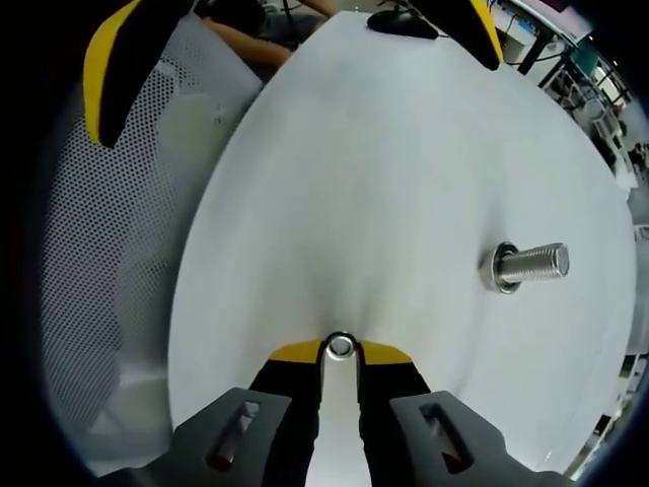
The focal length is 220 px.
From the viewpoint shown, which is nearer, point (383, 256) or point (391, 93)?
point (383, 256)

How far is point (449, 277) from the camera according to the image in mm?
124

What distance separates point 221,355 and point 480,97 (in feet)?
1.13

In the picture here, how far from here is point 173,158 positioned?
0.404ft

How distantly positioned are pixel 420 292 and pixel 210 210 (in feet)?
0.51

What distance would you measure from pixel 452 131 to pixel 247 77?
19.3cm

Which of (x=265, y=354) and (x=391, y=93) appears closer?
(x=265, y=354)

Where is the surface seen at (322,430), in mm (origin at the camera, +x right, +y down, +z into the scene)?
(-6, 127, 109)

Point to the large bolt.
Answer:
(522, 265)

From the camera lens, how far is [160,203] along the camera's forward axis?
0.410 ft

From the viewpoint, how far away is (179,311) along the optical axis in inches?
4.95

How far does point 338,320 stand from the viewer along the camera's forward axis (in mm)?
123

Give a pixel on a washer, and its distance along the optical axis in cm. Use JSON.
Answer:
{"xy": [341, 346], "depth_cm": 11.8}

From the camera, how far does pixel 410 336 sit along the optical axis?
0.12m

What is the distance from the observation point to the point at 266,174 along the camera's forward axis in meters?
0.14

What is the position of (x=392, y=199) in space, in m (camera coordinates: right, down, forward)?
(0.040, -0.032, 0.134)

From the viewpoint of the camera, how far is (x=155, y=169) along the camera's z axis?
113 millimetres

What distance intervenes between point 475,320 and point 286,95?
9.22 inches
